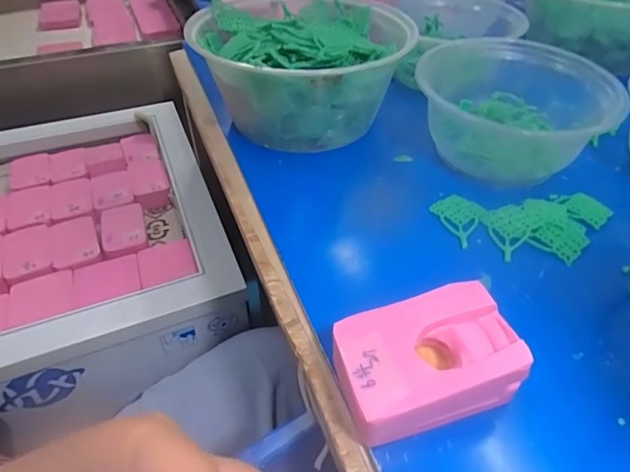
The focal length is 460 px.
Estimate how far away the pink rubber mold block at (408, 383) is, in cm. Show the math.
Edge pixels: (344, 399), (524, 341)
True size ~ 8.2 cm
Size in the image = sqrt((524 - 344)**2 + (399 - 341)**2) = 189 px
Depth = focal length * true size / size in the image = 460 * 8.2 / 189 = 20.0 cm
